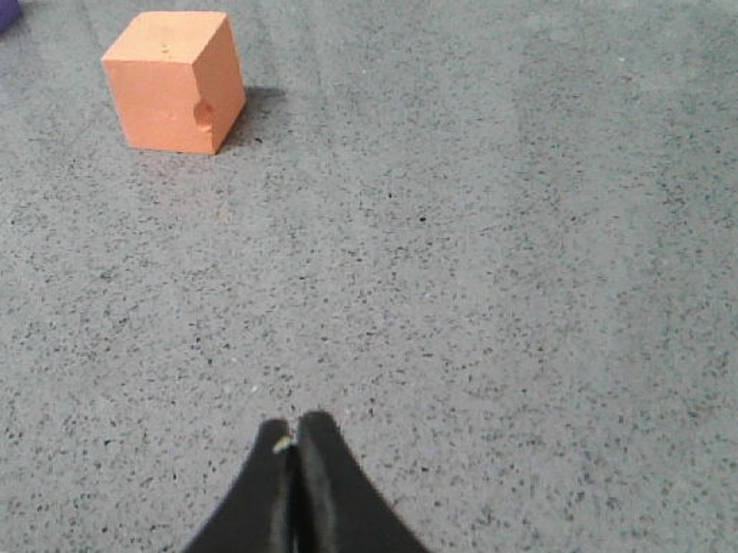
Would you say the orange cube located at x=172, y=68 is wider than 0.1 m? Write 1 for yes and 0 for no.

0

